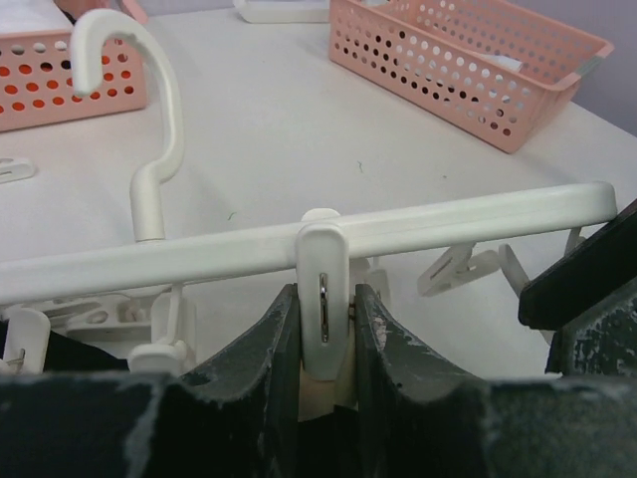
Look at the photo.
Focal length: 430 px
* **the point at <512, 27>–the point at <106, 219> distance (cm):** 55.2
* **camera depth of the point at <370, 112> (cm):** 48.2
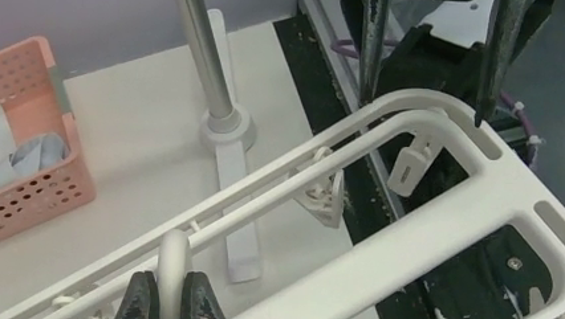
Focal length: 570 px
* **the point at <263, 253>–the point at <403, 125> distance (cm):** 29.1
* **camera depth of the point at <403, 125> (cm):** 29.6
